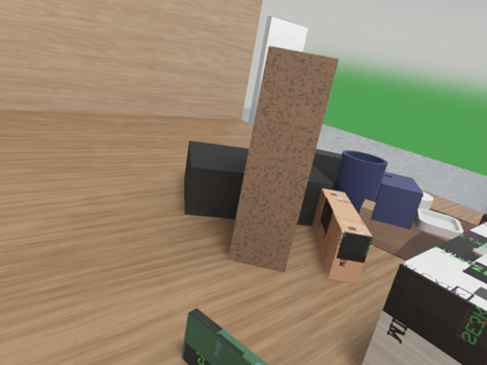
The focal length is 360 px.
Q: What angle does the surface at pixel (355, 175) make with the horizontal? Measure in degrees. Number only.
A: 90
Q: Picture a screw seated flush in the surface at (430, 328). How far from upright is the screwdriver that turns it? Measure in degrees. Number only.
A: 90
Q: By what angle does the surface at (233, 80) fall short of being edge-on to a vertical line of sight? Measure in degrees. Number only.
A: 0
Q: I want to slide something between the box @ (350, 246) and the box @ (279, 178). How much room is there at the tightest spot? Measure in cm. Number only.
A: 3.8
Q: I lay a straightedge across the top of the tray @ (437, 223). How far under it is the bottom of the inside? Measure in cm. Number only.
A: 0.8
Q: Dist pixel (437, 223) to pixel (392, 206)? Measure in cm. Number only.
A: 10.0
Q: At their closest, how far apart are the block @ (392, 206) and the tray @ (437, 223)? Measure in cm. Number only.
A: 1.3
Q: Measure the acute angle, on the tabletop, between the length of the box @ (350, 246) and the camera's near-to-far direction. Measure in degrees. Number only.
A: 1
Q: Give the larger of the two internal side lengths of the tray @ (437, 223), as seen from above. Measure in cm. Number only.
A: 6.1
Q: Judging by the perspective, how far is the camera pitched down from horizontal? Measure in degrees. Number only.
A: 19
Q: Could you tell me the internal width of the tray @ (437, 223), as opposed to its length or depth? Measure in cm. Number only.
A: 5.2
